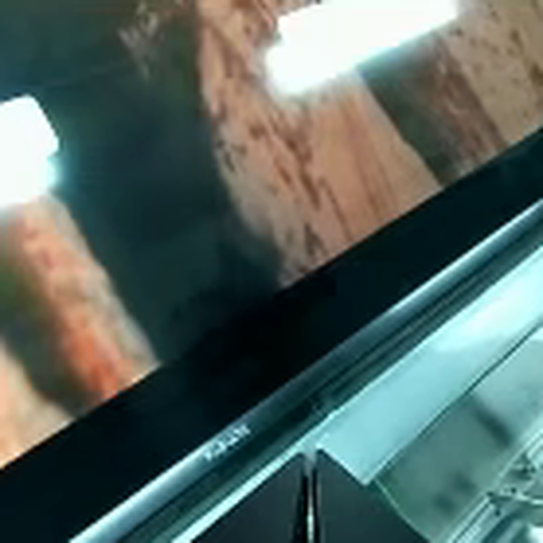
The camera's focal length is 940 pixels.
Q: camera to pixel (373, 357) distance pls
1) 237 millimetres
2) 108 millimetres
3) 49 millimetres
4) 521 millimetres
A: 4
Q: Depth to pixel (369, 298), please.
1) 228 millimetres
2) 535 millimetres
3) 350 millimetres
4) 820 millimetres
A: 2
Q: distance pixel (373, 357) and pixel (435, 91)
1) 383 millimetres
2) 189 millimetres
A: 2
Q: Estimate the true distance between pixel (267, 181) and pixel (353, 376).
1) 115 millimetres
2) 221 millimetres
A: 1
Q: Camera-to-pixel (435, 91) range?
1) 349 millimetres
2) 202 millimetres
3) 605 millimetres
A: 3
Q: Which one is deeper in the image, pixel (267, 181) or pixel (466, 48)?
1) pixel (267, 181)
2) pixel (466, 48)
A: 2
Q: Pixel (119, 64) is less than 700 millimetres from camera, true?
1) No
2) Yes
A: 2
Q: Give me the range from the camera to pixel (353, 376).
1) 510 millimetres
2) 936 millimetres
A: 1
